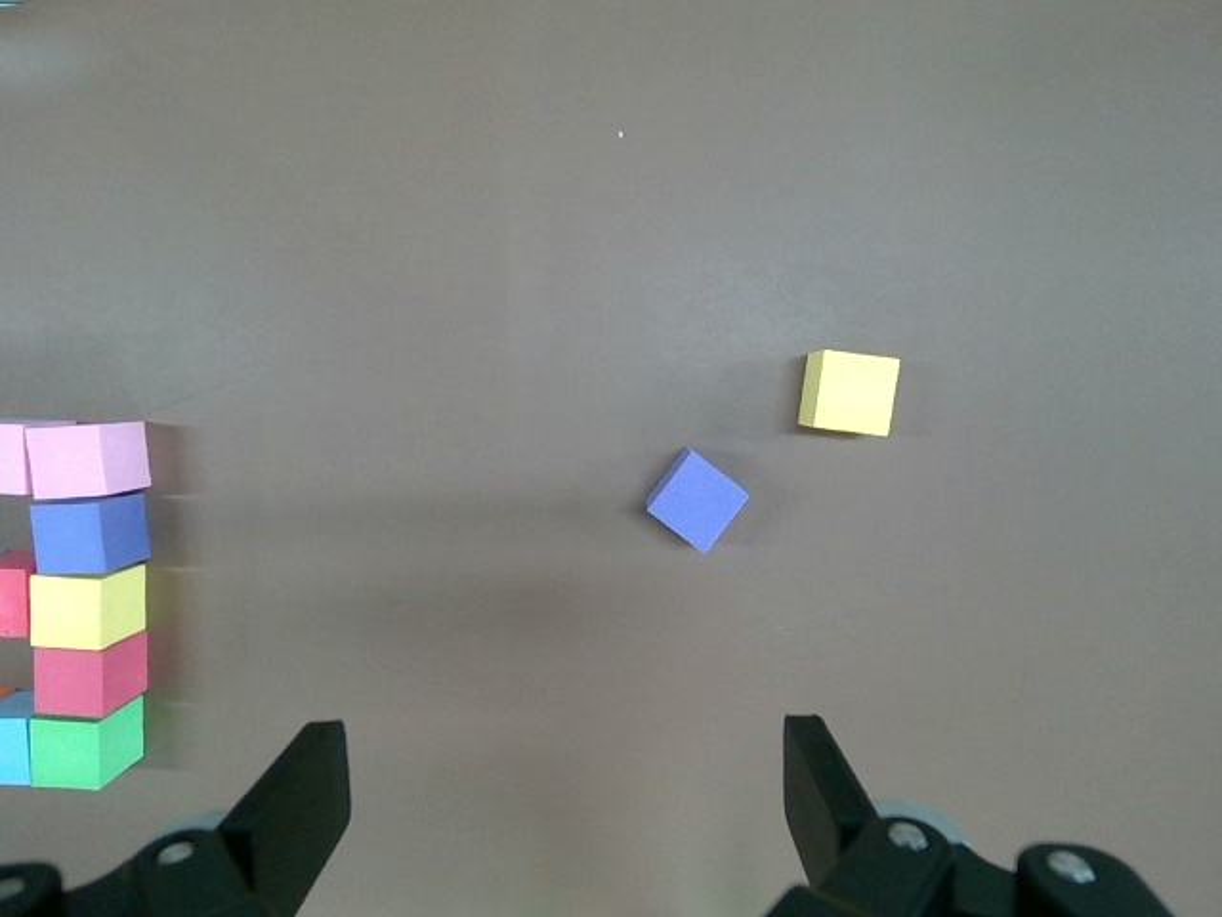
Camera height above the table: 651 mm
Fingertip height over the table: 494 mm
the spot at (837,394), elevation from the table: 60 mm
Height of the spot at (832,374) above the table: 60 mm
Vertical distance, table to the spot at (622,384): 0 mm
